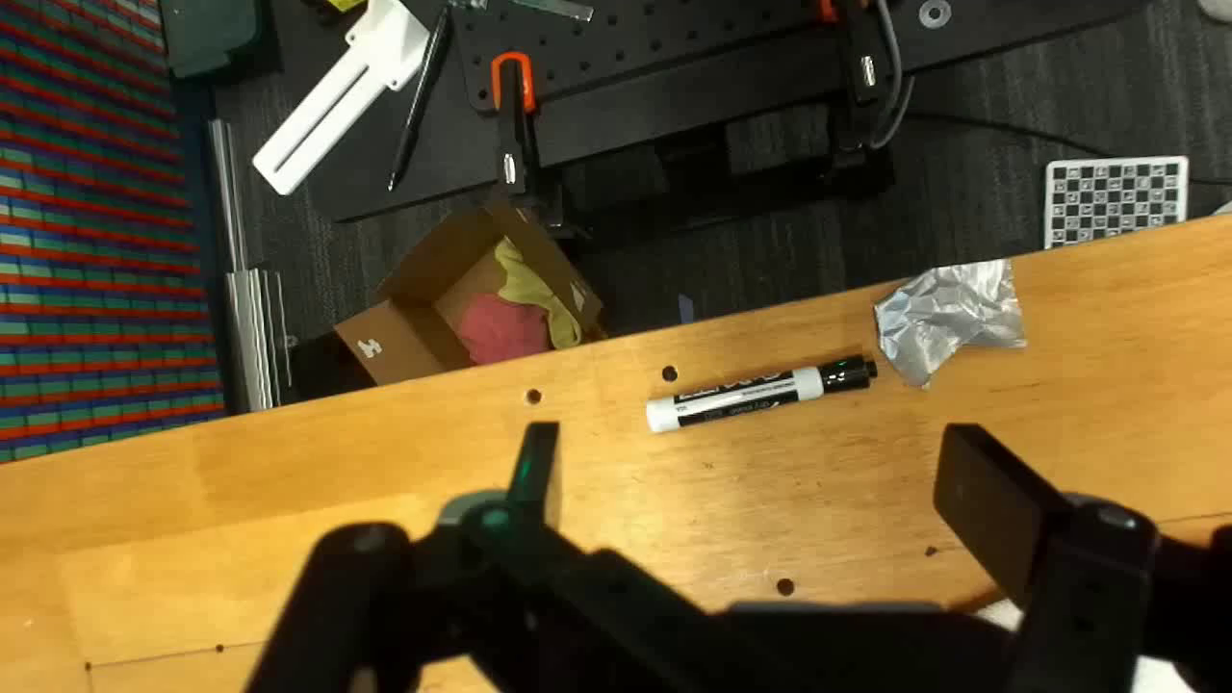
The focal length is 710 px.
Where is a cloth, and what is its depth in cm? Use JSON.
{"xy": [502, 328], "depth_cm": 104.8}
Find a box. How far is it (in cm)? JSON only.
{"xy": [399, 338], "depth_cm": 96.1}
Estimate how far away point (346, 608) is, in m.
0.09
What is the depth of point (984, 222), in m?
1.04
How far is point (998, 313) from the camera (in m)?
0.35
